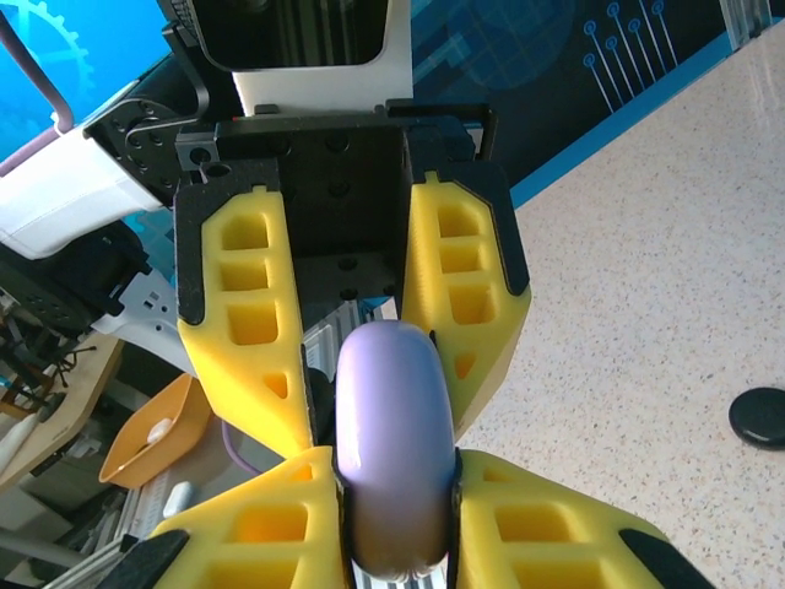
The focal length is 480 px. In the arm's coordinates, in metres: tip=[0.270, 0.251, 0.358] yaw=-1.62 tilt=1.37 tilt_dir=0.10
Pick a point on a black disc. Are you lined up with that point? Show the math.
Black disc: pixel (756, 414)
Where the gripper would land if lowered straight down: (401, 477)
Error right in the picture ≈ 0.097 m
Error up in the picture ≈ 0.168 m
Picture right, in the arm's axes = (cos(yaw), sin(yaw)) = (cos(-1.62), sin(-1.62)) = (-0.049, -0.999)
Picture up, in the arm's axes = (-sin(yaw), cos(yaw)) = (0.999, -0.049)
Move = error right * picture right + error up * picture up = 0.097 * (-0.049, -0.999) + 0.168 * (0.999, -0.049) = (0.163, -0.105) m
New position = tip + move = (0.270, 0.251) + (0.163, -0.105) = (0.433, 0.146) m
Length of the move = sqrt(0.163^2 + (-0.105)^2) = 0.194 m
Lined up (within 0.02 m)? 0.194 >= 0.02, so no
